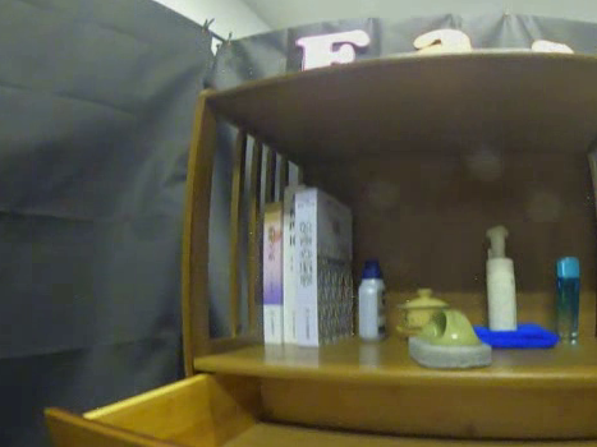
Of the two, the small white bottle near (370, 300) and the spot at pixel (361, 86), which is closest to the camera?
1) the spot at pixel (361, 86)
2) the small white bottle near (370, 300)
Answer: 1
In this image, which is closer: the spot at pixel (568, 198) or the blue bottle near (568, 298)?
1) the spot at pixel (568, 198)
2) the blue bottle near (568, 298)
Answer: 2
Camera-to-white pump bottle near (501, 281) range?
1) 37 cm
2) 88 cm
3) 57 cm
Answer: 3
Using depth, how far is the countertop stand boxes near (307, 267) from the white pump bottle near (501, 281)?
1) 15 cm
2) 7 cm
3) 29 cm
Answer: 3
